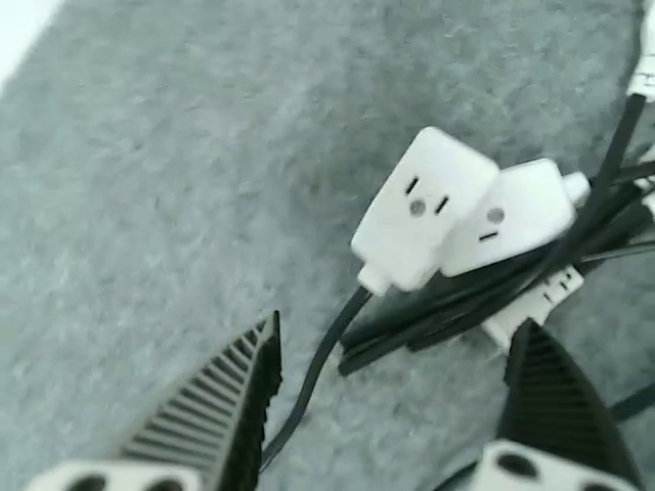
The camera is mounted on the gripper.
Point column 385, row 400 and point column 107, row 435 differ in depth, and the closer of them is point column 385, row 400.
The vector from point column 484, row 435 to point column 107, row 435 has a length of nineteen centimetres.
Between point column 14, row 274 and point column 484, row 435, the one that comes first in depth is point column 484, row 435.
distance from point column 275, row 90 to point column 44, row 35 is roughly sixteen centimetres
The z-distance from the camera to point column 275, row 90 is twenty-three centimetres.
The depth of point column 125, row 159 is twenty-five centimetres.
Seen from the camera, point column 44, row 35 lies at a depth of twenty-eight centimetres.
